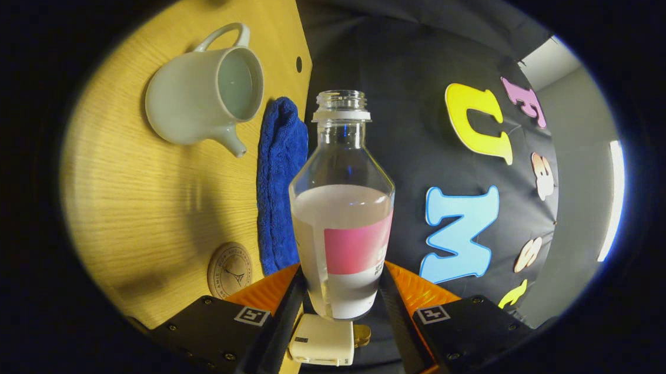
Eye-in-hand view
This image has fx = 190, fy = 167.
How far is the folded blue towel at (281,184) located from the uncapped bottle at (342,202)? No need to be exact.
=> Around 0.21m
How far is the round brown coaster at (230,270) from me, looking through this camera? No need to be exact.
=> Around 0.16m
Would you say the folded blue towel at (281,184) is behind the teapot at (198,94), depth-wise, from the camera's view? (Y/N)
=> Y
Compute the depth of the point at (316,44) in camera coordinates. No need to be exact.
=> Around 0.46m
